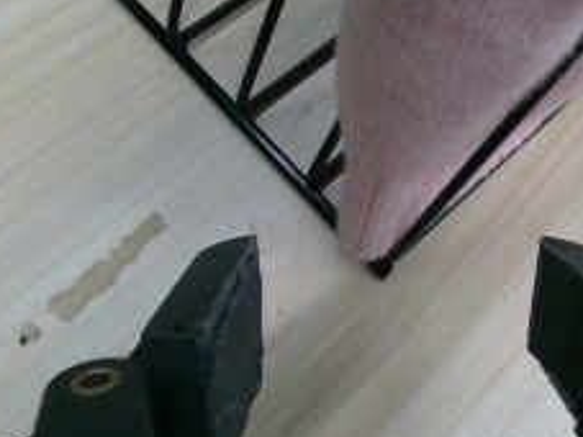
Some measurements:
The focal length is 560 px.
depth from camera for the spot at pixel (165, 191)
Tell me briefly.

6.7 in from the camera.

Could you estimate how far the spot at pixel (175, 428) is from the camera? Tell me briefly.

Close to 2.9 in.

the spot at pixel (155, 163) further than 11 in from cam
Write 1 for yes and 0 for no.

0

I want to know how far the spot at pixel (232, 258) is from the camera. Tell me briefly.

3.8 in.

